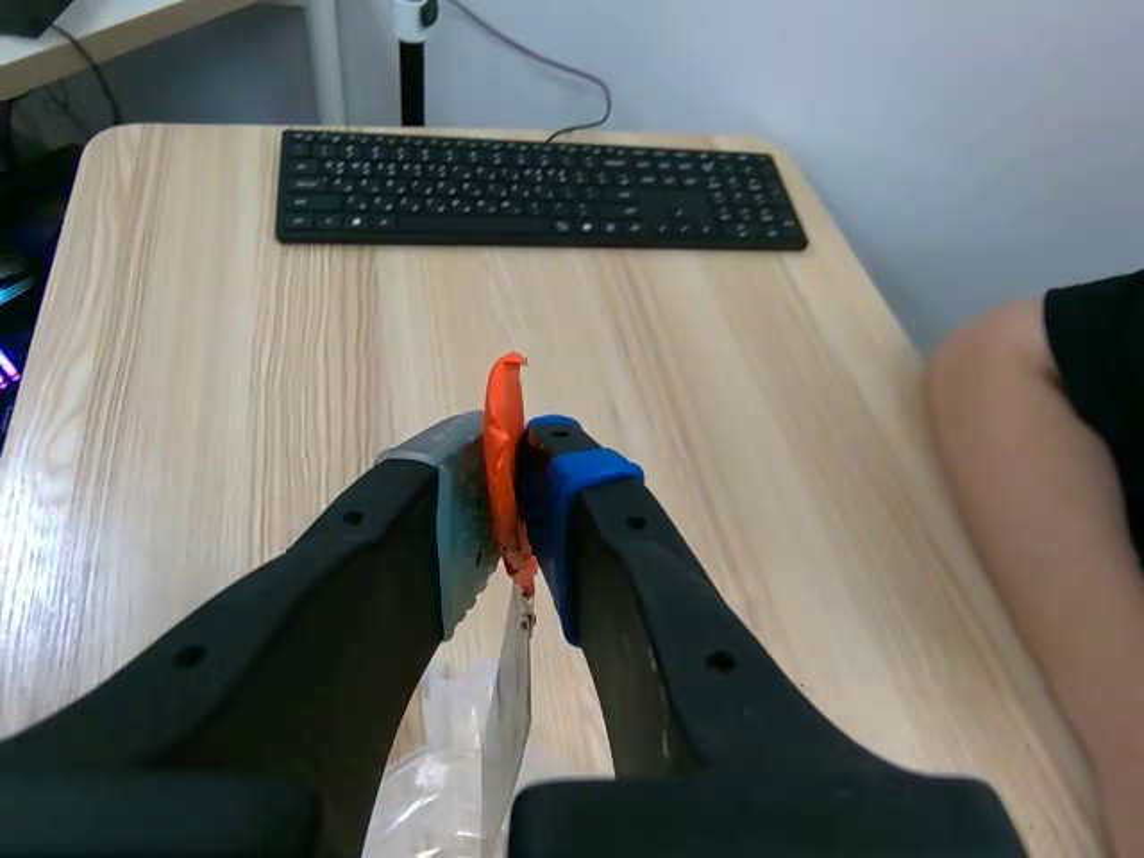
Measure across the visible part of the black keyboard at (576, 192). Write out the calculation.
Physical size ≈ 40.9 cm
Edge pixels: (280, 186), (789, 198)
Size in pixels = √((789 - 280)² + (198 - 186)²) = 509 px
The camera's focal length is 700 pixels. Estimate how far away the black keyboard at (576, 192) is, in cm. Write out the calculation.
Depth = focal length × physical size / size in pixels = 700 × 40.9 / 509 = 56.2 cm
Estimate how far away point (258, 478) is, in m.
0.38
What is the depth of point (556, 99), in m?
0.76
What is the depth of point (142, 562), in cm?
34.6
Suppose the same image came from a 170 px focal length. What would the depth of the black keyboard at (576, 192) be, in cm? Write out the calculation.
Depth = focal length × physical size / size in pixels = 170 × 40.9 / 509 = 13.7 cm
